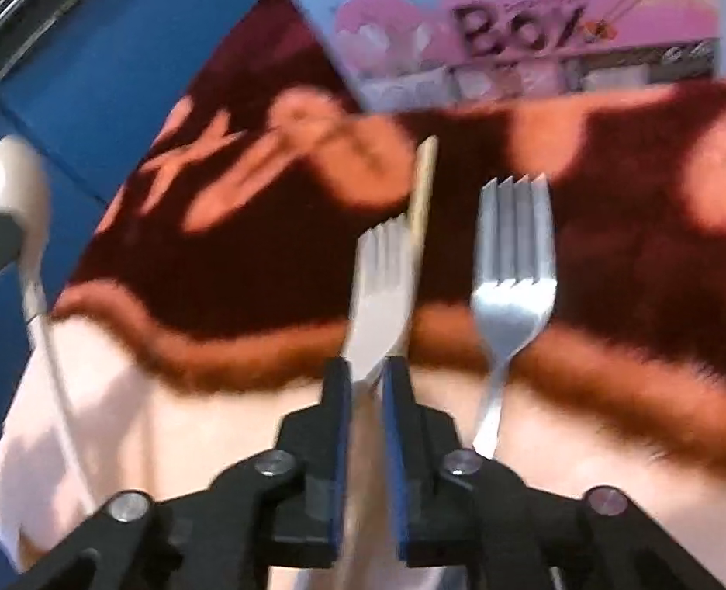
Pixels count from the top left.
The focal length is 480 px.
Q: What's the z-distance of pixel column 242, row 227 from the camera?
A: I'd estimate 22.0 centimetres.
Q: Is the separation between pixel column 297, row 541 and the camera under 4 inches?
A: yes
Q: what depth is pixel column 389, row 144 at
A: About 20.1 centimetres from the camera.
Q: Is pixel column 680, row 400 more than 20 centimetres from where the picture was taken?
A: no
